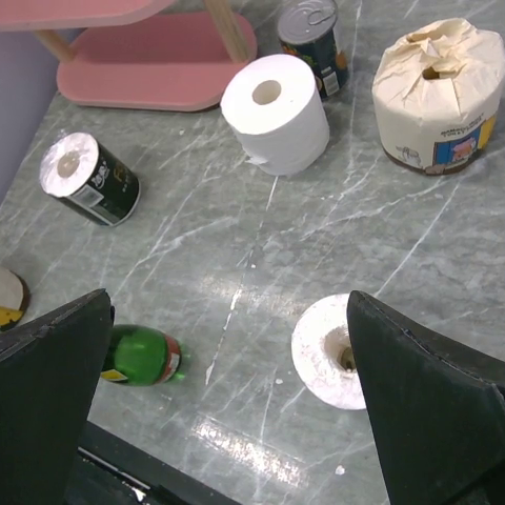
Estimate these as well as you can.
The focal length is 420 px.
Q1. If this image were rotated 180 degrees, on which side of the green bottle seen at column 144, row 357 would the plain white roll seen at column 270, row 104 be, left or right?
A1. Left

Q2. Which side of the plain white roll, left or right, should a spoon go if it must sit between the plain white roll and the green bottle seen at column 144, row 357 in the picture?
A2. Left

